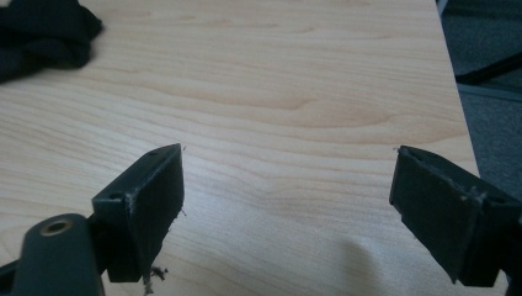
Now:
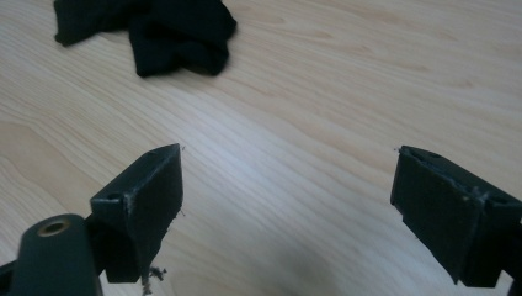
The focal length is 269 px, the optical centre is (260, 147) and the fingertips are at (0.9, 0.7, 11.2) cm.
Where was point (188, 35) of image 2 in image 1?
[41, 34]
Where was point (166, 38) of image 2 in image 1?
[20, 43]
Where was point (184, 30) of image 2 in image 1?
[35, 30]
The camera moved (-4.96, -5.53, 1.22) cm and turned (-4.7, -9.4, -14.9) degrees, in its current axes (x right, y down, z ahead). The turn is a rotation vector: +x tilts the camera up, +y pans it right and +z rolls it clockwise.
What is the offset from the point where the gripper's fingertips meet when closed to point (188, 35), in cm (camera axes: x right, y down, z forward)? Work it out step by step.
Same point in image 1: (41, 34)
Lens distortion: small
Without the rotation = (41, 34) rotated by (4.7, 9.4, 14.9) degrees = (134, -24)
Disparity in y = -24 - 35 = -59 px
Pixels from centre = -24 - 147 = -171 px
Depth = (focal length * move down - pixels from centre * move ahead) / disparity = (269 * (-5.53) - (-171) * 1.22) / (-59) = (-1487.57 - (-208.62)) / (-59) = -1278.95 / (-59) = 21.7 cm
Right of the camera = (x - centre x) * depth / focal length = (188 - 260) * 21.7 / 269 = -5.8 cm
Down from the camera = (y - centre y) * depth / focal length = (35 - 147) * 21.7 / 269 = -9.0 cm
Offset = (right, down, depth) - fingertips = (-5.8, -9.0, 21.7) - (0.9, 0.7, 11.2) = (-6.7, -9.7, 10.5) cm
Between the fingers? no
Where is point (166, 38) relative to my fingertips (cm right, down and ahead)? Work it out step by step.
Same point in image 1: (20, 43)
Lens distortion: small
Without the rotation = (20, 43) rotated by (4.7, 9.4, 14.9) degrees = (115, -19)
Disparity in y = -19 - 38 = -57 px
Pixels from centre = -19 - 147 = -166 px
Depth = (focal length * move down - pixels from centre * move ahead) / disparity = (269 * (-5.53) - (-166) * 1.22) / (-57) = (-1487.57 - (-202.52)) / (-57) = -1285.05 / (-57) = 22.5 cm
Right of the camera = (x - centre x) * depth / focal length = (166 - 260) * 22.5 / 269 = -7.9 cm
Down from the camera = (y - centre y) * depth / focal length = (38 - 147) * 22.5 / 269 = -9.1 cm
Offset = (right, down, depth) - fingertips = (-7.9, -9.1, 22.5) - (0.9, 0.7, 11.2) = (-8.8, -9.8, 11.3) cm
Between the fingers? no
